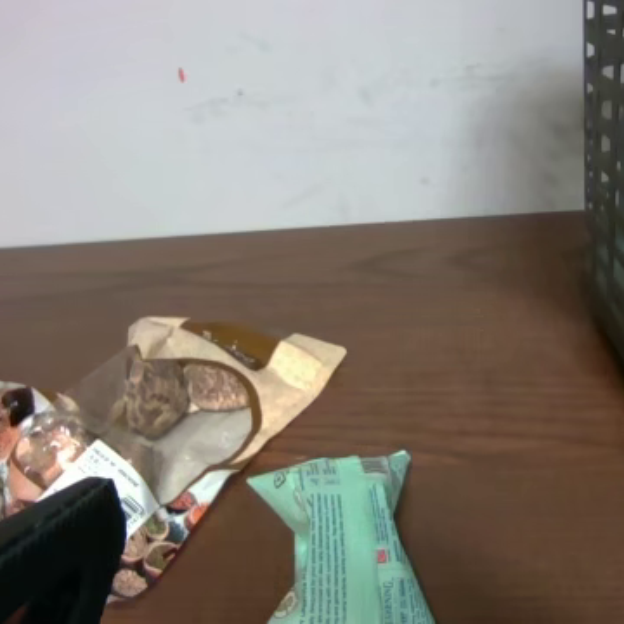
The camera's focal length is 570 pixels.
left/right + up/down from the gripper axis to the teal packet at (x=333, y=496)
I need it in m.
left by 0.024 metres, then down by 0.111 metres

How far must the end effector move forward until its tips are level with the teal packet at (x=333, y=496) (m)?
approx. 0.117 metres

